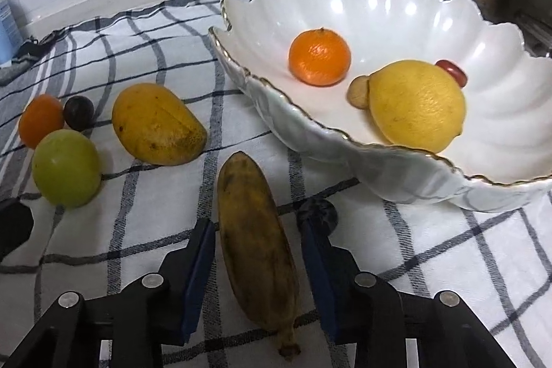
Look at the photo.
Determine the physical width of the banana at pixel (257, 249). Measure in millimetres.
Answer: About 29 millimetres, judging by the image.
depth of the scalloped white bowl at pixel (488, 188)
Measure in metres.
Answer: Approximately 0.084 metres.
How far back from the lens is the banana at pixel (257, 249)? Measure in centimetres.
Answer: Approximately 11.7 centimetres.
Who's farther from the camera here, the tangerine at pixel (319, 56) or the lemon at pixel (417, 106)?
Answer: Looks like the tangerine.
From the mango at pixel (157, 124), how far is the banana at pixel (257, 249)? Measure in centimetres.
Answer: I get 9.5 centimetres.
